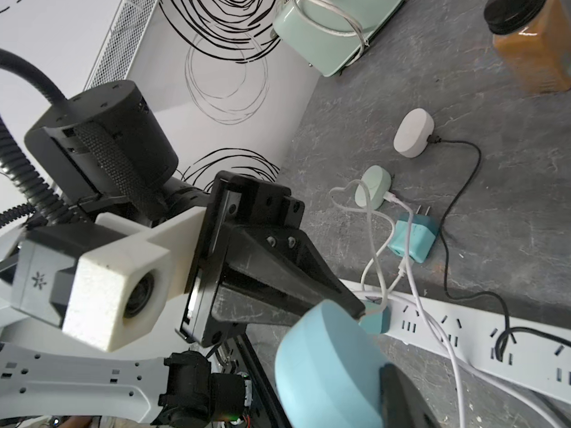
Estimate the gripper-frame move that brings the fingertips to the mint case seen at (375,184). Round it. It's 7 cm right, 9 cm down and 33 cm forward.
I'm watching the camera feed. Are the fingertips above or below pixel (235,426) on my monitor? The fingertips appear above pixel (235,426) in the picture.
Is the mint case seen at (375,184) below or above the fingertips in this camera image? The mint case seen at (375,184) appears above the fingertips in the camera image.
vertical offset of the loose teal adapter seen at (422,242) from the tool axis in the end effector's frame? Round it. Move the gripper 11 cm down.
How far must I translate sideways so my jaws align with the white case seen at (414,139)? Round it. 13 cm right, roughly.
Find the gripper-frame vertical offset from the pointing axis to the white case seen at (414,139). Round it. Move 4 cm down.
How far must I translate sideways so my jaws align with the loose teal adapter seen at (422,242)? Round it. 11 cm right, roughly.
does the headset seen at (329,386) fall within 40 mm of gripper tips yes
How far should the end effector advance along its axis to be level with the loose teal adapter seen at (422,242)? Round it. Estimated 22 cm.
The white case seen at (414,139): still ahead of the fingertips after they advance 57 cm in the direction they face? no
